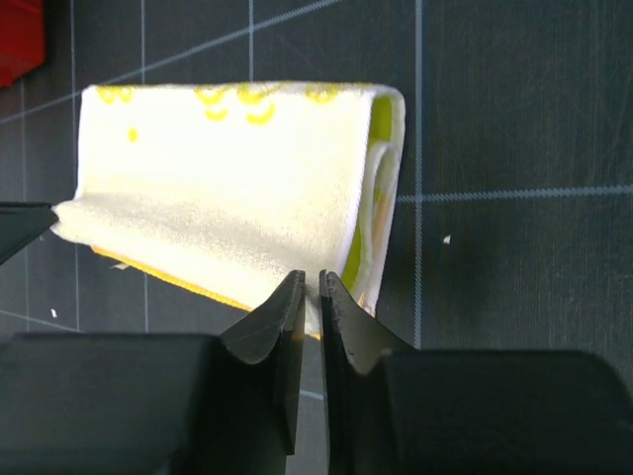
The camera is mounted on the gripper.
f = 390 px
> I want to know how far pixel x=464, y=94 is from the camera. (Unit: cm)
Pixel x=464, y=94 sits about 17.1 cm away.
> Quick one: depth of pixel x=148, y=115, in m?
Roughly 0.251 m from the viewpoint.
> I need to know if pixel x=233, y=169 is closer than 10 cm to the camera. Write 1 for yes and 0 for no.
0
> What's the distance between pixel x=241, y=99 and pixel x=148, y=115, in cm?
Roughly 8.4 cm.
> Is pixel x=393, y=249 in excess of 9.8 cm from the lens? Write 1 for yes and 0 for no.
1
